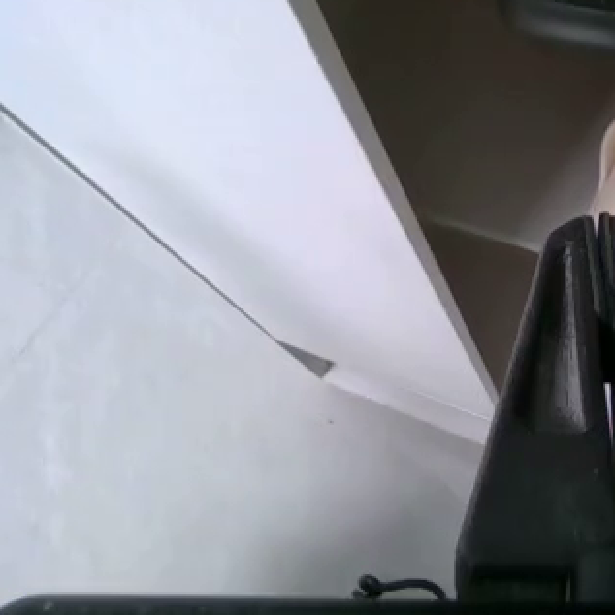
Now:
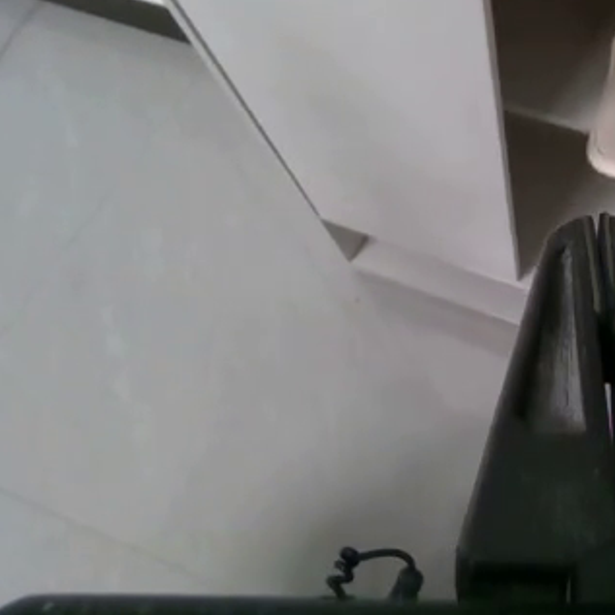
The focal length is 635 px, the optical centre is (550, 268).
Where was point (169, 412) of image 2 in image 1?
[106, 560]
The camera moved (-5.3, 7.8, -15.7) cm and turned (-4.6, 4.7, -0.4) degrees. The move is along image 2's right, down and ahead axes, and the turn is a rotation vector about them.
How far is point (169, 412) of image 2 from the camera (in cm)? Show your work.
Match in image 1: (106, 560)
Lens distortion: small
Corrected for the turn = (106, 560) rotated by (4.6, -4.7, 0.4) degrees = (39, 513)
Disparity in x = 39 - 169 = -130 px
Pixels from centre = 39 - 550 = -511 px
Depth = (focal length * move right - pixels from centre * move ahead) / disparity = (635 * (-5.3) - (-511) * (-15.7)) / (-130) = (-3365.5 - 8022.7) / (-130) = -11388.2 / (-130) = 87.6 cm
